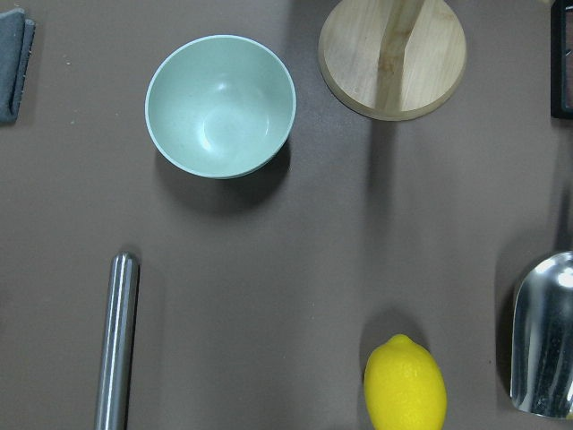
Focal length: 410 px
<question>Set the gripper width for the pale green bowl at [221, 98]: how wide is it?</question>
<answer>About 13.4 cm across.</answer>
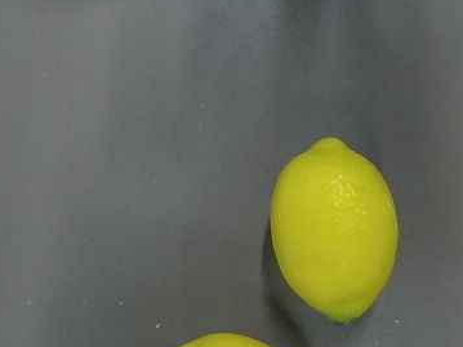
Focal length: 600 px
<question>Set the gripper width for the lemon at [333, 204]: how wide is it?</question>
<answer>About 7.4 cm across.</answer>
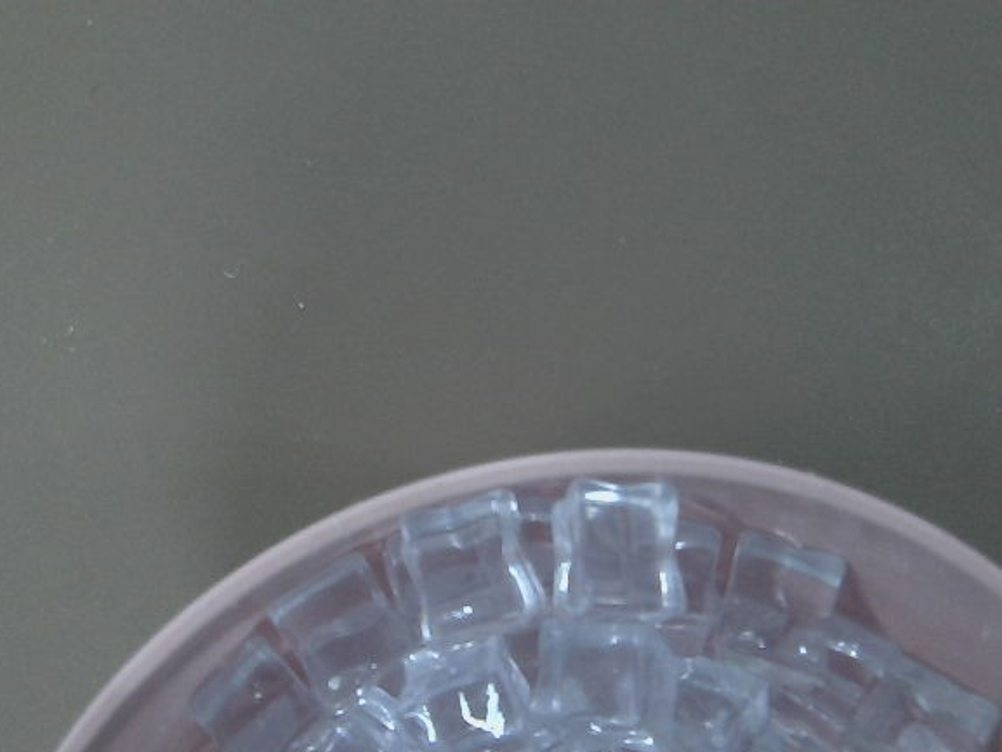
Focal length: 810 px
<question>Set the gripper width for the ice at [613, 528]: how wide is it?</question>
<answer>About 2.3 cm across.</answer>
